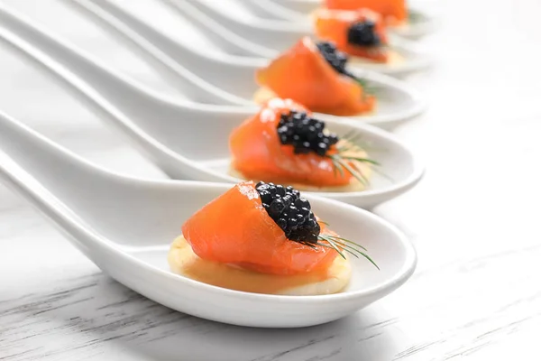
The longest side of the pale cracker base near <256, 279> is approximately four centimetres.
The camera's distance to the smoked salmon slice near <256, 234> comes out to twenty-nine centimetres.
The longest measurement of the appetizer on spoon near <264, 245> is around four centimetres.
